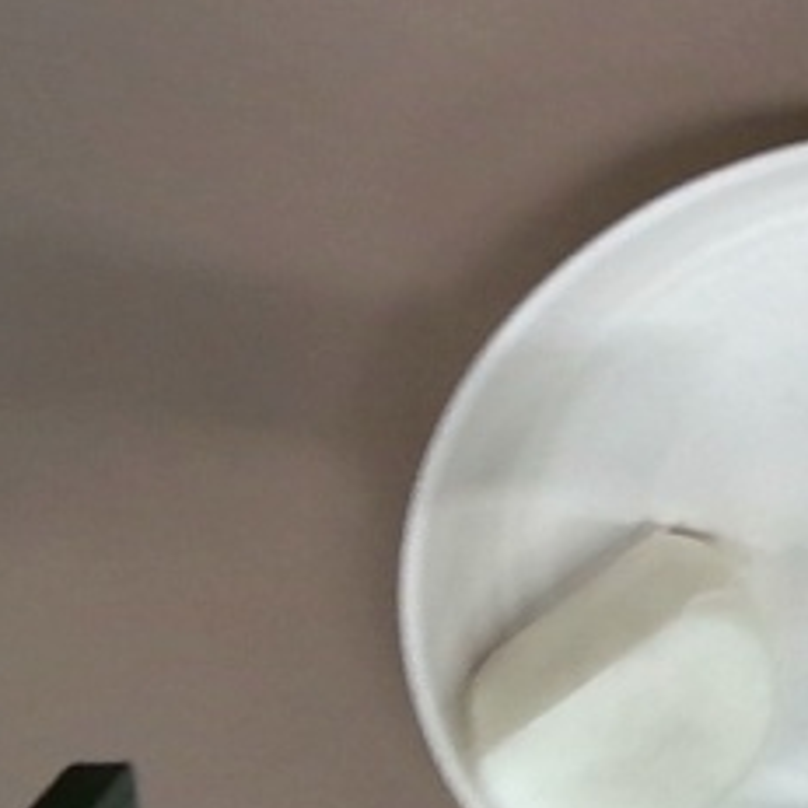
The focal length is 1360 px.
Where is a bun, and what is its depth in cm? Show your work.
Location: (620, 697)
Opposite edges: (499, 806), (760, 602)
Span in pixels = √((760 - 499)² + (806 - 602)²) = 331 px
True span ≈ 6.6 cm
Depth = focal length × true span / span in pixels = 1360 × 6.6 / 331 = 27.1 cm
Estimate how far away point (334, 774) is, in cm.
30.9
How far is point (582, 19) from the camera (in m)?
0.246
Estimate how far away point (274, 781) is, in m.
0.310
